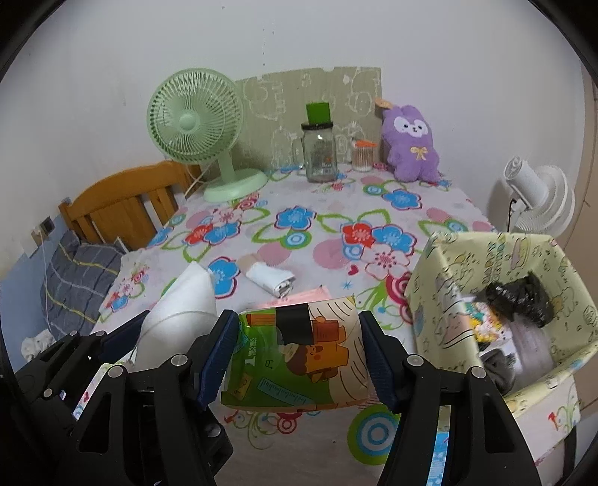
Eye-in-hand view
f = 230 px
From the viewpoint of this photo, the purple plush toy near (411, 144) is 444 millimetres away.
The direct distance between the small rolled white cloth near (270, 280) and the soft tissue pack near (299, 354) works out to 179 millimetres.
From the camera's viewpoint, the closer of the soft tissue pack near (299, 354) and the pale yellow printed box near (441, 261) is the soft tissue pack.
Measured from the camera, the farther of the small rolled white cloth near (270, 280) and the green fan near (197, 123) is the green fan.
From the viewpoint of this photo, the cotton-swab cup near (363, 155) is 519 millimetres away.
The distance from the camera to the spot at (219, 409) comes out to 178 millimetres.
The z-distance from the camera to the spot at (206, 185) is 642 millimetres.
Looking through the camera, the spot at (246, 212) is about 459 millimetres away.
